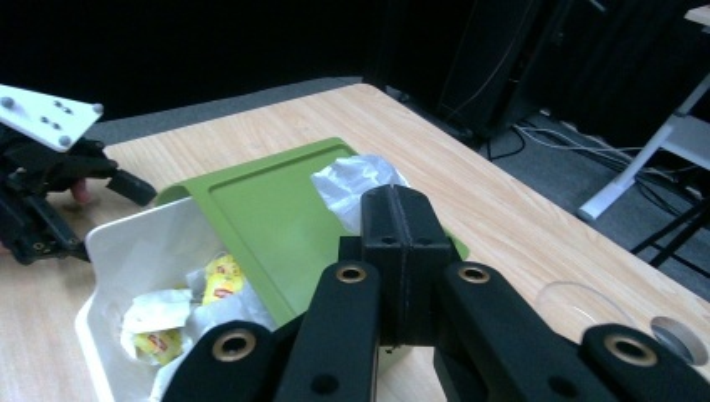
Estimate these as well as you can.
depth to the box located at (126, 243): 0.220m
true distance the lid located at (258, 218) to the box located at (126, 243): 0.083m
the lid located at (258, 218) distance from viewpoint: 0.217m
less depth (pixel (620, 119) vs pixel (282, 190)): Pixel (282, 190)
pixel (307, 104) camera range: 0.580m
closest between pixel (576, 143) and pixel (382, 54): Pixel (382, 54)
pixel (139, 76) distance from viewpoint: 1.200m
